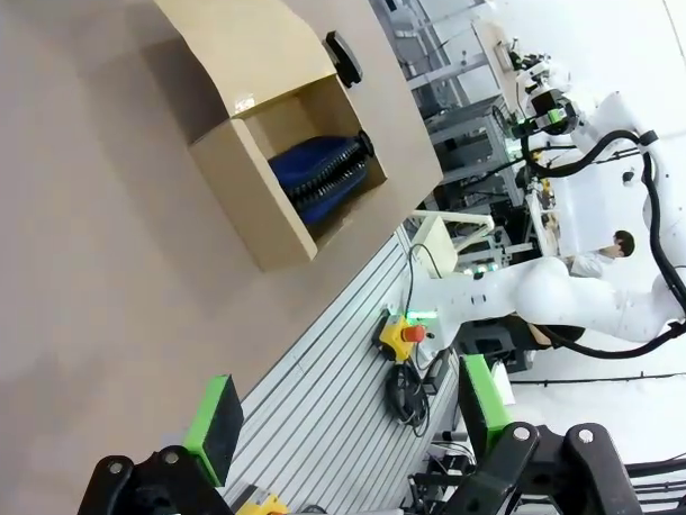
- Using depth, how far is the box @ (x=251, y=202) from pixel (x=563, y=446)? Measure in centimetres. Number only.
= 40.0
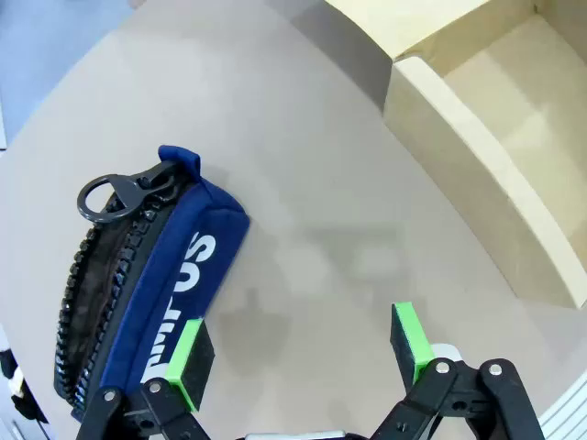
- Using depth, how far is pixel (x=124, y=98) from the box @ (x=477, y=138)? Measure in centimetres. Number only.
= 31.6
